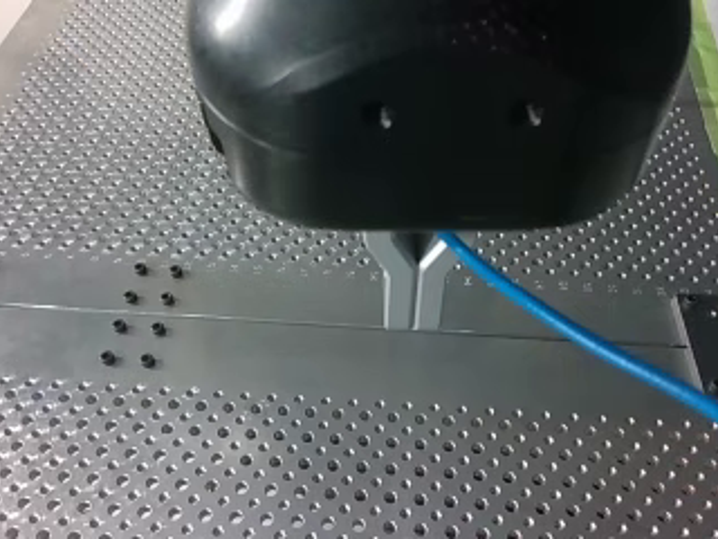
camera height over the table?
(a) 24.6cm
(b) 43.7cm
(b)
